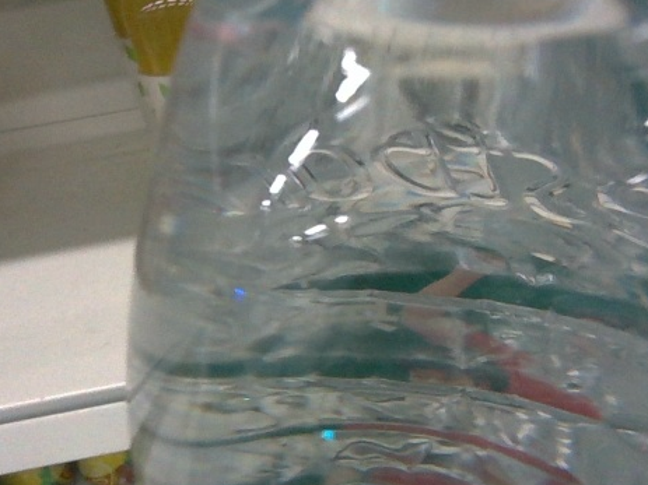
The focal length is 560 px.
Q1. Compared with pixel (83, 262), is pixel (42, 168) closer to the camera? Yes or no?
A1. No

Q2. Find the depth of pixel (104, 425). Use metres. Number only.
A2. 0.283

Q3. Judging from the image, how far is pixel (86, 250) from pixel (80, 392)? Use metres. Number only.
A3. 0.137

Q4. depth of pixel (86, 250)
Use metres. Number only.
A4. 0.393

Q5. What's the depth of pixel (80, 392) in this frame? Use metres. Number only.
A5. 0.283

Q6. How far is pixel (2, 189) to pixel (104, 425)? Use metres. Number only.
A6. 0.298

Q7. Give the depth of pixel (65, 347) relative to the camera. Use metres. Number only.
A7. 0.313

